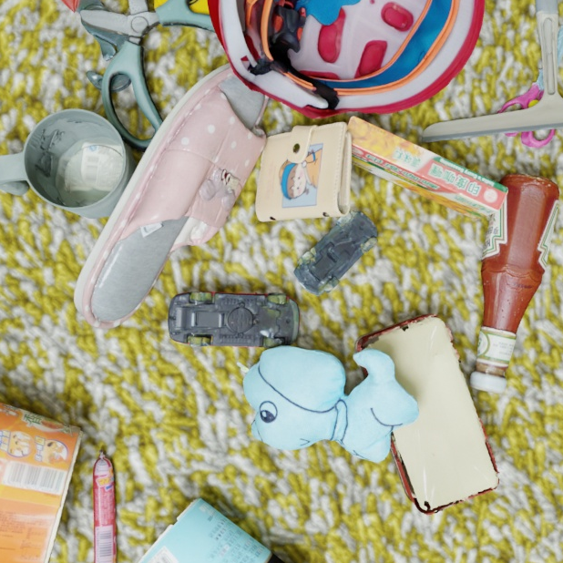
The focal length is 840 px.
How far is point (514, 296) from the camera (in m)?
0.760
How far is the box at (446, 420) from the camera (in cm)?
76.3
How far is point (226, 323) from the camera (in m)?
0.746
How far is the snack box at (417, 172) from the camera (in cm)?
77.7
